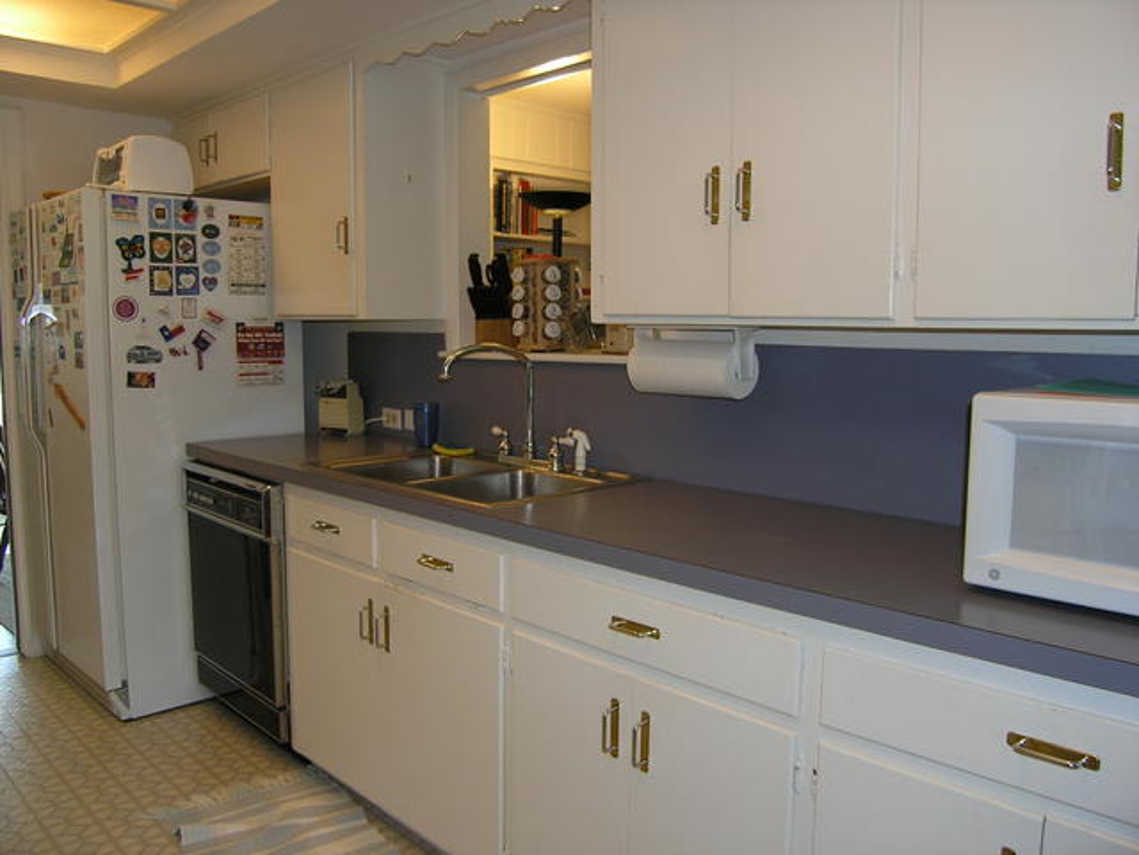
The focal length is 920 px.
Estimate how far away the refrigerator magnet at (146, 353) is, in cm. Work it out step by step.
Opposite edges: (126, 355), (163, 355)
True size ≈ 12.4 cm
Size in pixels = 163 - 126 = 37 px
Distance from the camera = focal length * true size / size in pixels = 920 * 12.4 / 37 = 308.3 cm
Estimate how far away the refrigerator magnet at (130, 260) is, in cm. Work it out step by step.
Opposite edges: (130, 236), (130, 280)
True size ≈ 14.5 cm
Size in pixels = 280 - 236 = 44 px
Distance from the camera = focal length * true size / size in pixels = 920 * 14.5 / 44 = 303.2 cm
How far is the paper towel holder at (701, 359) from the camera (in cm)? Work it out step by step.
Opposite edges: (626, 363), (759, 363)
True size ≈ 31.4 cm
Size in pixels = 759 - 626 = 133 px
Distance from the camera = focal length * true size / size in pixels = 920 * 31.4 / 133 = 217.2 cm
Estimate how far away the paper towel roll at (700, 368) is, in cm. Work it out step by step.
Opposite edges: (626, 363), (759, 365)
True size ≈ 31.5 cm
Size in pixels = sqrt((759 - 626)^2 + (365 - 363)^2) = 133 px
Distance from the camera = focal length * true size / size in pixels = 920 * 31.5 / 133 = 217.9 cm
